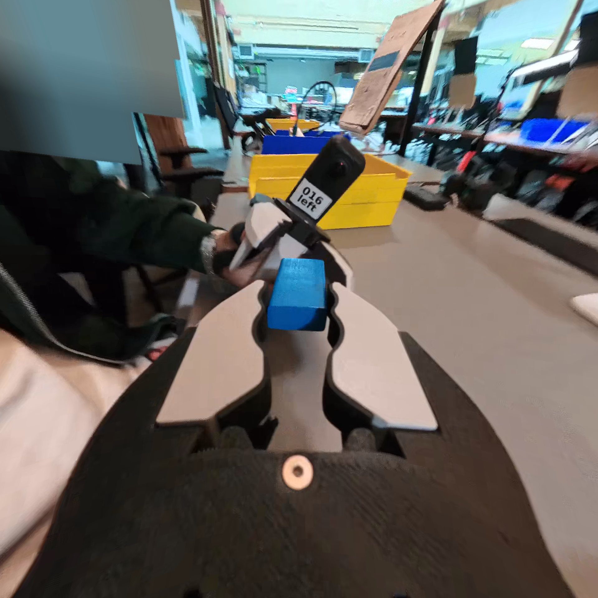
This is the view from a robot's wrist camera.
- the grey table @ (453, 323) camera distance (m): 0.295
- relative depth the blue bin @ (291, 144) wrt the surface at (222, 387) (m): 0.728
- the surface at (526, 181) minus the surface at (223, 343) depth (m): 2.056
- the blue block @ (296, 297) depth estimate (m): 0.128
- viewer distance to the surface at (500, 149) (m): 2.392
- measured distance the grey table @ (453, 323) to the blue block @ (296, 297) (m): 0.250
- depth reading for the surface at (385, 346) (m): 0.088
